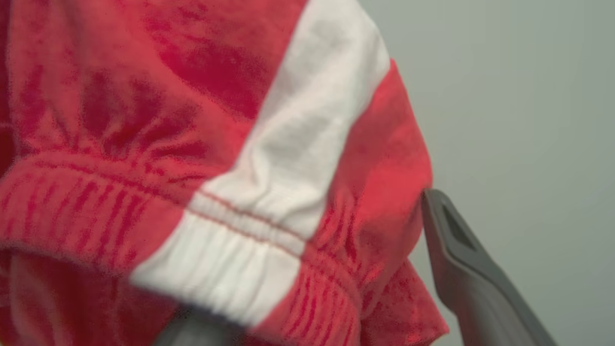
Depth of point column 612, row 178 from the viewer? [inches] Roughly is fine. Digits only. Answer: 19
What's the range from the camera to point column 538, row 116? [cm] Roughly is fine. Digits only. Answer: 49
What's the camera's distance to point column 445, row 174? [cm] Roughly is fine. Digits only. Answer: 56
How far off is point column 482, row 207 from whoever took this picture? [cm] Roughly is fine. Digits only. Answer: 55
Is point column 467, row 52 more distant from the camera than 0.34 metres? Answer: yes
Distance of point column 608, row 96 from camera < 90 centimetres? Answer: yes
